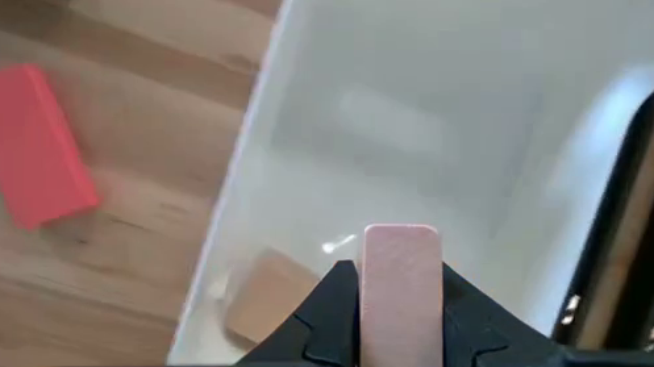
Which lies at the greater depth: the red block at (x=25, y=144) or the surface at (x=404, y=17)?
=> The surface at (x=404, y=17)
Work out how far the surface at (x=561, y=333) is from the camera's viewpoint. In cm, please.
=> 21.2 cm
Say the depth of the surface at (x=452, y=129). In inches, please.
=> 8.4 in
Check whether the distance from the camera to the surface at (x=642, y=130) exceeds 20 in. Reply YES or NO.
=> NO
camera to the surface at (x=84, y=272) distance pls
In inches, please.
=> 7.6 in
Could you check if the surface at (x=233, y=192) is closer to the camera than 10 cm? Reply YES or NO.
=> NO
